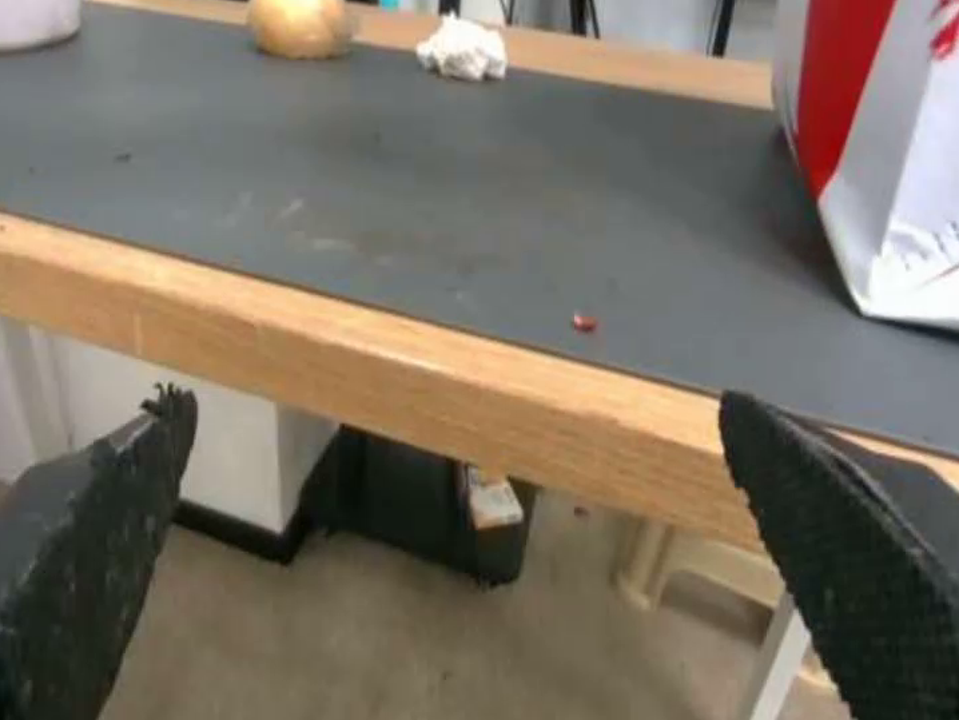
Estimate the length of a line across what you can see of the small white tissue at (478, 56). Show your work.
True span ≈ 6.1 cm
Edges: (431, 37), (505, 68)
Apparent span = √((505 - 431)² + (68 - 37)²) = 80 px
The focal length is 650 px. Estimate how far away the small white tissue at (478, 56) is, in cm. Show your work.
Distance from the camera = focal length · true span / apparent span = 650 · 6.1 / 80 = 49.6 cm
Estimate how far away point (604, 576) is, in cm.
131.2
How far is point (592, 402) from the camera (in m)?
0.193
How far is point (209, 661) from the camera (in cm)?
108.2
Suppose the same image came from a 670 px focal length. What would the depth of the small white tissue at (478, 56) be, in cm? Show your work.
Distance from the camera = focal length · true span / apparent span = 670 · 6.1 / 80 = 51.1 cm
